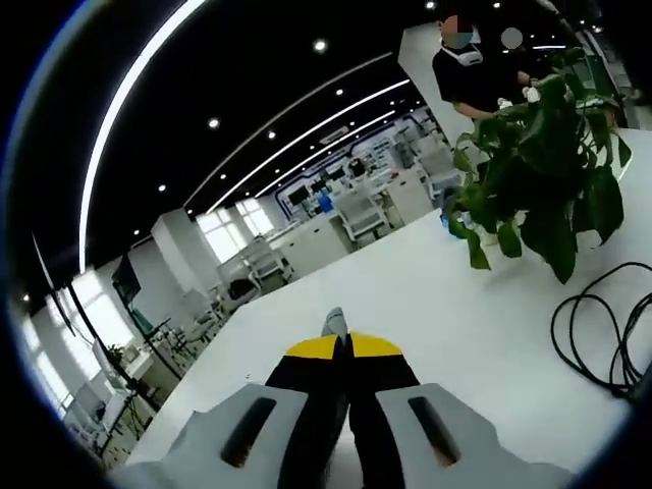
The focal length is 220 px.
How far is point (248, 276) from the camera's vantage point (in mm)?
2705

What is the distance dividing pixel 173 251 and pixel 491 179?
16.141ft

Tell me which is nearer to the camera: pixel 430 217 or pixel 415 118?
pixel 430 217

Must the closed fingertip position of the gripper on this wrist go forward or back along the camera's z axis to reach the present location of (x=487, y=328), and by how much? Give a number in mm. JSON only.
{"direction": "forward", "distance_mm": 126}

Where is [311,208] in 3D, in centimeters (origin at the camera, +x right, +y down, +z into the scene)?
(-63.1, -73.9, 526.4)

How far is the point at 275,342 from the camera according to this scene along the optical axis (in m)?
0.58

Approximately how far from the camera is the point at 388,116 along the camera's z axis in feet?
16.72

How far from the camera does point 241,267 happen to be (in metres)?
2.88

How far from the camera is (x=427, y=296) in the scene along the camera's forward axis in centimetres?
41.9

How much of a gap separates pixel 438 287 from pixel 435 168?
225.8 cm

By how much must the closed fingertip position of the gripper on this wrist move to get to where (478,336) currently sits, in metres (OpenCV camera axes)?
(0.206, 0.096, 0.126)

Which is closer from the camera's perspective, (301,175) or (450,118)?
(450,118)

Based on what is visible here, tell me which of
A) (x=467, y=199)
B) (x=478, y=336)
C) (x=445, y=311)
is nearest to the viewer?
(x=478, y=336)

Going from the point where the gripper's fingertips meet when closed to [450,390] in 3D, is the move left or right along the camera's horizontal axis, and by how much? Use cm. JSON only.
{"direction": "right", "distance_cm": 14.1}

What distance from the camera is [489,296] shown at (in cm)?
30.5

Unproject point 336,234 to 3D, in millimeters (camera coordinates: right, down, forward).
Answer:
(-2, -44, 2700)

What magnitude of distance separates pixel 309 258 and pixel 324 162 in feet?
11.00

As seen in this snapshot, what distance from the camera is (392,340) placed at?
14.33 inches

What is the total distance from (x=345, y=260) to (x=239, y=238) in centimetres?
516.7

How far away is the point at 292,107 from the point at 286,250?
253.3cm

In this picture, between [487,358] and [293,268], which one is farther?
[293,268]

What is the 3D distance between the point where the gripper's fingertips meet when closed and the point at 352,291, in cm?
51.8

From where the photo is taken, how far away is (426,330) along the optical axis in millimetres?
337

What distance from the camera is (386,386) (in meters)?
0.06

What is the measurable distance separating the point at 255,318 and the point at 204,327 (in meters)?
2.54

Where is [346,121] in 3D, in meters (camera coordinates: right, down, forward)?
(0.261, -3.048, 5.059)

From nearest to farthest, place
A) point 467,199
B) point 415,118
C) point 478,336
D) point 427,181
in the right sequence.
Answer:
point 478,336, point 467,199, point 427,181, point 415,118
